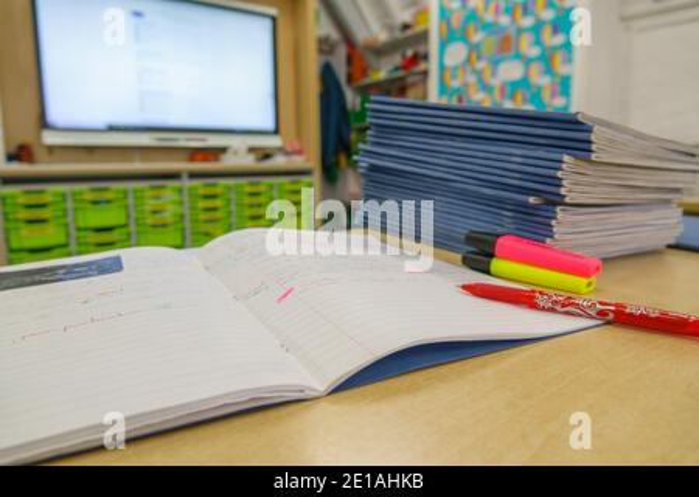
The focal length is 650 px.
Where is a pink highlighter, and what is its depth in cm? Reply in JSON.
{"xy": [535, 253], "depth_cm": 51.1}
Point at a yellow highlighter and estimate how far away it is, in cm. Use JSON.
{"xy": [528, 274], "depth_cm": 51.3}
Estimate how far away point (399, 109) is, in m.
0.663
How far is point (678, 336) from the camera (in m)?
0.415
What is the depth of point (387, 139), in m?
0.688
